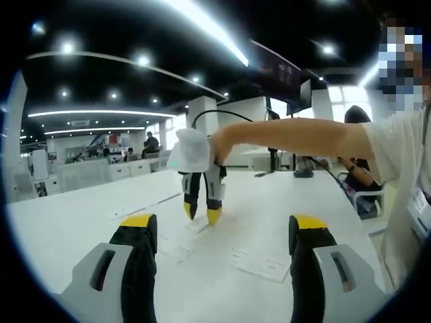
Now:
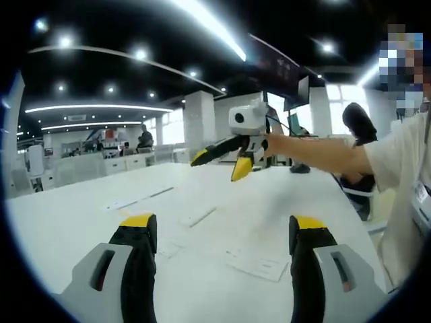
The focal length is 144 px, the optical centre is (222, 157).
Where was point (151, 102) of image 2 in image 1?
[154, 108]
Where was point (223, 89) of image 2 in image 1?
[226, 94]
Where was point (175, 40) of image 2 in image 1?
[177, 46]
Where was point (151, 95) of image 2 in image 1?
[155, 101]
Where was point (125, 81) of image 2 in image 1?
[128, 86]
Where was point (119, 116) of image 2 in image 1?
[122, 121]
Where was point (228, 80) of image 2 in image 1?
[230, 85]
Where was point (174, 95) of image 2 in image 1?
[177, 100]
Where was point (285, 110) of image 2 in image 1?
[287, 114]
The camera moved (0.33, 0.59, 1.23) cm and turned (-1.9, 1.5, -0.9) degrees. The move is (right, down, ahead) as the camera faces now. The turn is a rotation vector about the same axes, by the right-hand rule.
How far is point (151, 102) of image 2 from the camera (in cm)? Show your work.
Same point in image 1: (154, 108)
Lens distortion: too large to triangulate
Depth by eye ~ 460.7 cm
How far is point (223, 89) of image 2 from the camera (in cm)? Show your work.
Same point in image 1: (226, 94)
Lens distortion: too large to triangulate
Depth by eye ~ 454.3 cm
